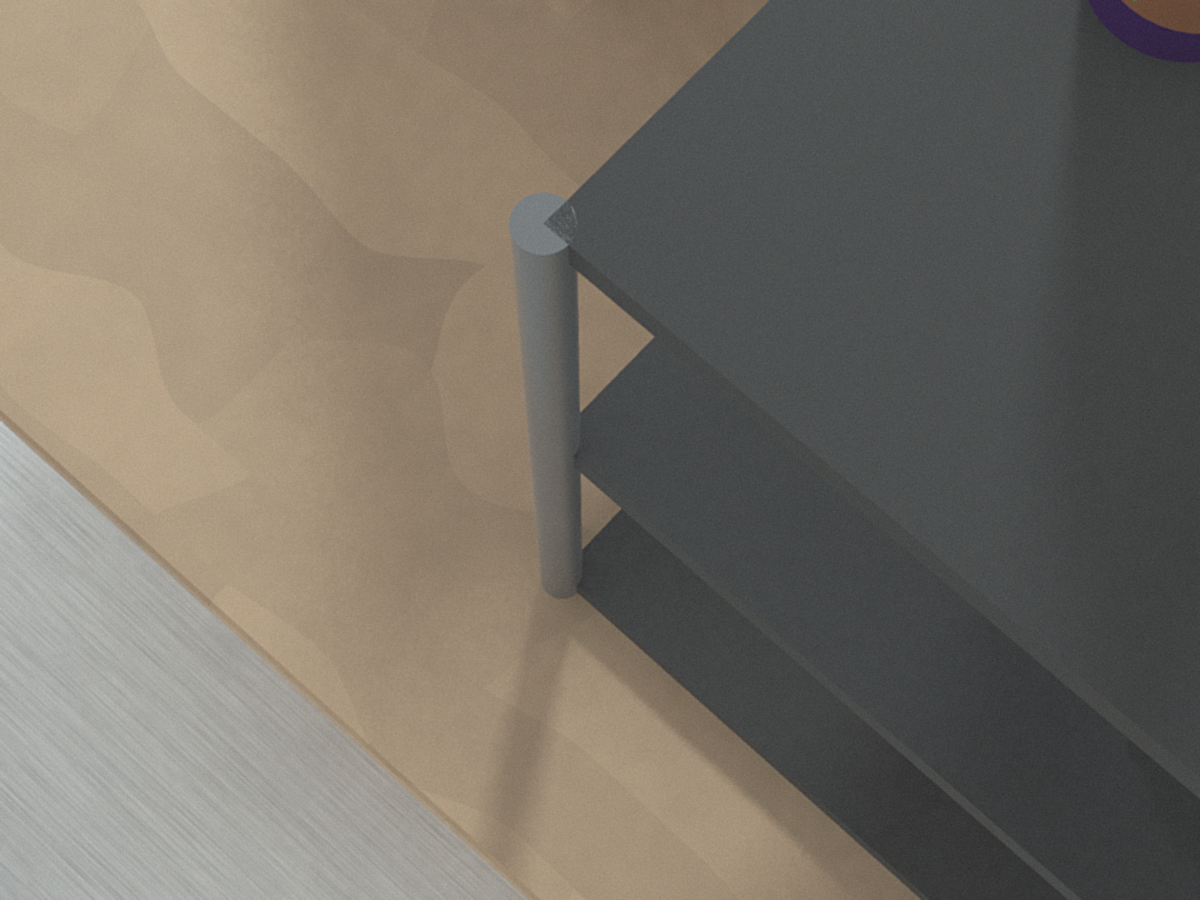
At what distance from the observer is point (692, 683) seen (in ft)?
2.738

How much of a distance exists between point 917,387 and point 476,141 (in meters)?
0.457

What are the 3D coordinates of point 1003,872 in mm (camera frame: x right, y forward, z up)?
(161, 811, -169)

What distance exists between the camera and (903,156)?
0.528 m

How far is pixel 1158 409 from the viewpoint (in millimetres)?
507

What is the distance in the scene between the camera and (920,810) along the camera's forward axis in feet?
2.685

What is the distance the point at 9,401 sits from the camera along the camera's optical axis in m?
0.885

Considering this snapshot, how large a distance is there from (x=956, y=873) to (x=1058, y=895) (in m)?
0.041

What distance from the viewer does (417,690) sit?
846 mm

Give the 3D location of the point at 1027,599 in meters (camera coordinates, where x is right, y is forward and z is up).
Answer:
(0.103, 0.491, -0.036)

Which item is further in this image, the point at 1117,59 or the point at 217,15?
the point at 217,15

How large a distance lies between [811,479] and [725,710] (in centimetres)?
17.9

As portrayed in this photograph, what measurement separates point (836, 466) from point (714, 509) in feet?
0.585

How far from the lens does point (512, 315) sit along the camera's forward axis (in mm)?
899

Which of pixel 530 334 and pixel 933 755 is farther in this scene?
pixel 933 755

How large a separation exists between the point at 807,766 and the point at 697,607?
79mm

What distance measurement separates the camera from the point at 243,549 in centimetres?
86.5

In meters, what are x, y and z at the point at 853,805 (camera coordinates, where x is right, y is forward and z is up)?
(0.102, 0.819, -0.144)

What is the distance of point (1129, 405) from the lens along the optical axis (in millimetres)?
507

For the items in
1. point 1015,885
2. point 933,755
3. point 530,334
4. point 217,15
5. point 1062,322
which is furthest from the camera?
point 217,15

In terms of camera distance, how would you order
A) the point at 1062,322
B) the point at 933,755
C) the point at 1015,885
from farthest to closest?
the point at 1015,885 → the point at 933,755 → the point at 1062,322

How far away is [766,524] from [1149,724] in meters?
0.213
